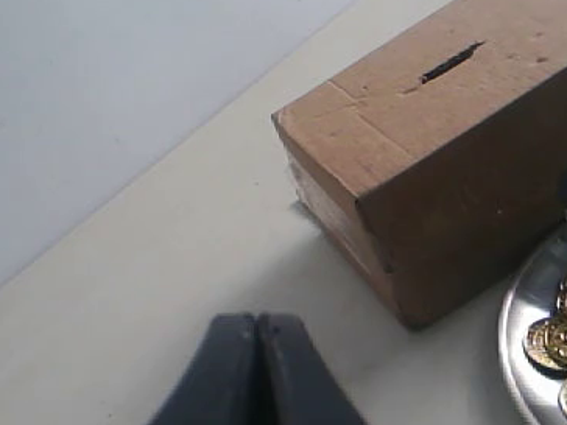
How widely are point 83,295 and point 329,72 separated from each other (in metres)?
0.313

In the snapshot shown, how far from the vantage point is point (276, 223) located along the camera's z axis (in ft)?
1.944

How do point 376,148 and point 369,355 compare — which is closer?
point 376,148

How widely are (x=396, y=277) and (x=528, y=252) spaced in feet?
0.290

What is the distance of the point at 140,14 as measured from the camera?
701 millimetres

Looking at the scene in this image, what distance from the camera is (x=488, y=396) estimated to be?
0.402 meters

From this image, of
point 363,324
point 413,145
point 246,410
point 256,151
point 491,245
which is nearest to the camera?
point 246,410

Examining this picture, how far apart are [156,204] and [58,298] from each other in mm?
118

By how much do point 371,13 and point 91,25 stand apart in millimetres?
298

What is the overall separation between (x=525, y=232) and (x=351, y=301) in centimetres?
11.5

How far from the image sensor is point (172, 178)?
71.7 cm

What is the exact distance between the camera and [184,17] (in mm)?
728

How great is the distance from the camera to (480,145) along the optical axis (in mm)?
407

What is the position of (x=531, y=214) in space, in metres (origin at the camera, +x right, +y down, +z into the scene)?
(0.141, 0.000, 0.444)

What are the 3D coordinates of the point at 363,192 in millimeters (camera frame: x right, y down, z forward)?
(41, -11, 395)

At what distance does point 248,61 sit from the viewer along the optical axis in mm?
785

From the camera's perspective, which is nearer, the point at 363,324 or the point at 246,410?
the point at 246,410

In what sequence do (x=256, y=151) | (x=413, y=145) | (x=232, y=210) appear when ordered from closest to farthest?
(x=413, y=145)
(x=232, y=210)
(x=256, y=151)

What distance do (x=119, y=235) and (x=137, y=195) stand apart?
0.056 metres

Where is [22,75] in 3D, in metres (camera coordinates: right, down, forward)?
(-0.226, -0.119, 0.653)

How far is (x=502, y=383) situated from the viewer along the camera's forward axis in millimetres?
404

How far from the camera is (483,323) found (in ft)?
1.435
